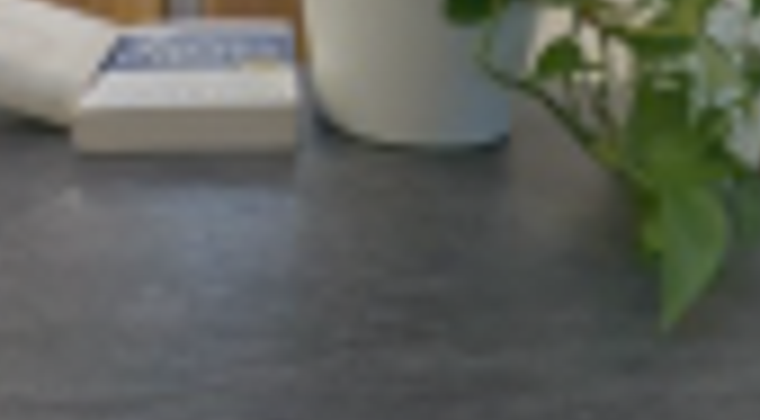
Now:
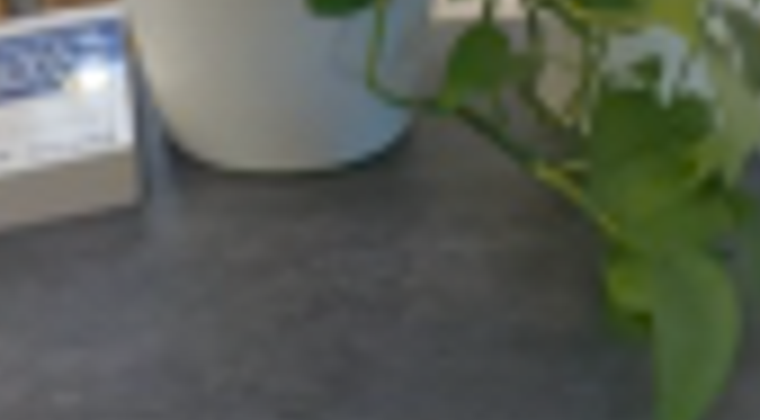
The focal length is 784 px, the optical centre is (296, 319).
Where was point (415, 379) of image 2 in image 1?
[490, 268]
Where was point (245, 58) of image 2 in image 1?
[392, 49]
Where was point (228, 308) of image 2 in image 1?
[357, 213]
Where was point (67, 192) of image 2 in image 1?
[241, 130]
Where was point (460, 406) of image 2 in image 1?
[521, 286]
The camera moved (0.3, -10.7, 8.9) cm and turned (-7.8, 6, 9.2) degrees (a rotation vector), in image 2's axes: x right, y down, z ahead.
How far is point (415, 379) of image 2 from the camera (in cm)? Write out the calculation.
Match in image 1: (490, 268)
Lens distortion: small
Corrected for the turn = (490, 268) rotated by (7.8, -6, -9.2) degrees = (389, 138)
Parallax in y = 138 - 379 = -241 px
Pixels from centre = 138 - 319 = -181 px
Depth = (focal length × move down - pixels from centre × move ahead) / parallax = (784 × (-10.7) - (-181) × 8.9) / (-241) = (-8388.8 - (-1610.9)) / (-241) = -6777.9 / (-241) = 28.1 cm
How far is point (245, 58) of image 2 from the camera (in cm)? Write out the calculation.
Match in image 1: (392, 49)
Lens distortion: too large to triangulate
Depth by eye ≈ 32.6 cm
